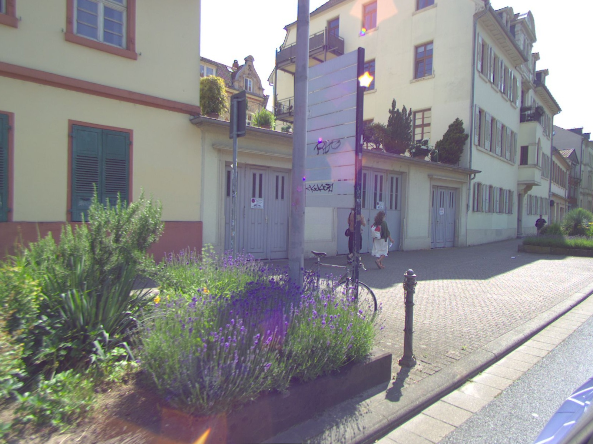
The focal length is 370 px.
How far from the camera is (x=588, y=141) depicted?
61.4 metres

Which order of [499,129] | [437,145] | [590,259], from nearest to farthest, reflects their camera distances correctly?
[590,259] < [437,145] < [499,129]

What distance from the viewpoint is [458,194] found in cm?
1802

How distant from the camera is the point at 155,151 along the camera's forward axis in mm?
8768

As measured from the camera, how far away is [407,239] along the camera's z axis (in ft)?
50.2

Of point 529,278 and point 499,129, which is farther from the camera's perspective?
point 499,129

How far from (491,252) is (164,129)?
46.3 ft

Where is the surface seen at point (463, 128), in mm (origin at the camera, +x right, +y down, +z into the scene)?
(7825, -4260, 17540)

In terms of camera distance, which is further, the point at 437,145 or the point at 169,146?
the point at 437,145

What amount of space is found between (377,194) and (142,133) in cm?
890

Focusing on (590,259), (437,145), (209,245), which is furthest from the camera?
(437,145)

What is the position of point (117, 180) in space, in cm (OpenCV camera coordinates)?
(-407, -91, 820)

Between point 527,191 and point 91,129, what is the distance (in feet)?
95.5

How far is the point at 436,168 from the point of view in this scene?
1646cm

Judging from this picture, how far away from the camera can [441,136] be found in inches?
791

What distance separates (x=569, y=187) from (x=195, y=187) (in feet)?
173

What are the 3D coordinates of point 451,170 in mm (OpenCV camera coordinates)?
(7130, -2277, 17222)

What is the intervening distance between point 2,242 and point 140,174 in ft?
9.72

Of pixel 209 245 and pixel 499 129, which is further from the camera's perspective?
pixel 499 129

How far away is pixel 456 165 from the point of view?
1860cm

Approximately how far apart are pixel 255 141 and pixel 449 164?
385 inches

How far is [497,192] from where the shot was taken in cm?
2181

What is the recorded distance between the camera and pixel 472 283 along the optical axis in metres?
8.23
